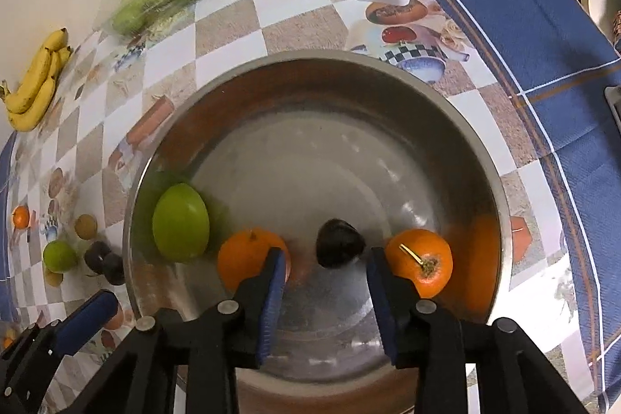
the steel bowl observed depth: 5.8 inches
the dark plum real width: 1.1 inches
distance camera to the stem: 4.6 inches
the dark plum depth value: 5.8 inches
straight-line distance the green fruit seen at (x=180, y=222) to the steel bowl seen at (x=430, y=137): 6.1 inches
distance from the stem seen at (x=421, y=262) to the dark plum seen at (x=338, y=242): 1.9 inches
